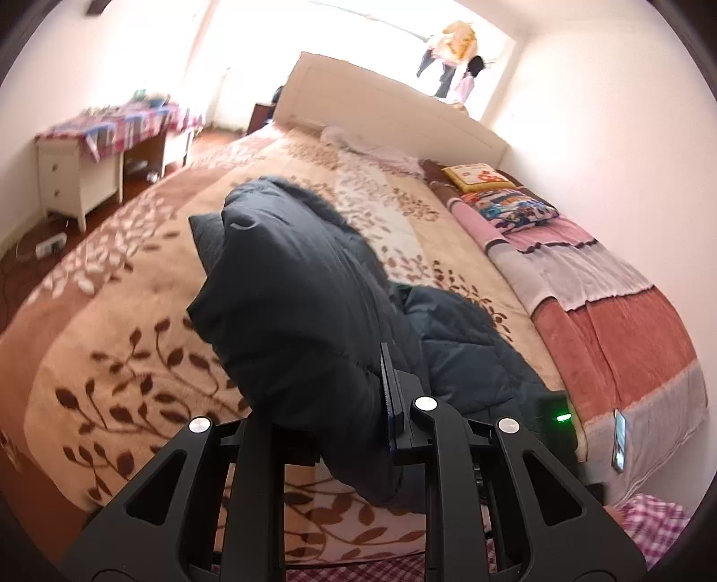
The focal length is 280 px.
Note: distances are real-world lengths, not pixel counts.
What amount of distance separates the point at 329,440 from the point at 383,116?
6.460ft

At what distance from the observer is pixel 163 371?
0.732 feet

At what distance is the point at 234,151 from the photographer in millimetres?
847

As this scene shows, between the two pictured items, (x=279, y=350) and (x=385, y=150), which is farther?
(x=385, y=150)

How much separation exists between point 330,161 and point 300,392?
1.20 metres

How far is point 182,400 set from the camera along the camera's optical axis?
21.1cm

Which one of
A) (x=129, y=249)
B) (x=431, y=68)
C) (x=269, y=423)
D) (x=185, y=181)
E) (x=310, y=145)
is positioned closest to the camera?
(x=269, y=423)

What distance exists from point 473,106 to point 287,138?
2.00 m

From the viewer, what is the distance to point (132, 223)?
374 millimetres

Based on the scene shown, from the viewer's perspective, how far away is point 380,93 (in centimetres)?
152.4

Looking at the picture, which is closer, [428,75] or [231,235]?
[231,235]

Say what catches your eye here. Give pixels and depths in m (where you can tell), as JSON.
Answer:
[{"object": "white desk", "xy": [75, 175]}, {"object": "dark navy quilted jacket", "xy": [291, 291], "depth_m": 0.077}, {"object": "phone", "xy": [620, 440]}]

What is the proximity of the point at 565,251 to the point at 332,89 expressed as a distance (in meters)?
1.67

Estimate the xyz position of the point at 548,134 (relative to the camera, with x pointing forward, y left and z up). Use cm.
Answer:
(135.4, -137.2, 108.5)

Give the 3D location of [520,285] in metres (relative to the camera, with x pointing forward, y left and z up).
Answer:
(0.730, -0.504, 0.003)

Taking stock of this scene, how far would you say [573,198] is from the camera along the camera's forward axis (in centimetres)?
115.6

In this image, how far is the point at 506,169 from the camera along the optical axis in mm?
1820

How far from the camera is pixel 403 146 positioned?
1.73 meters
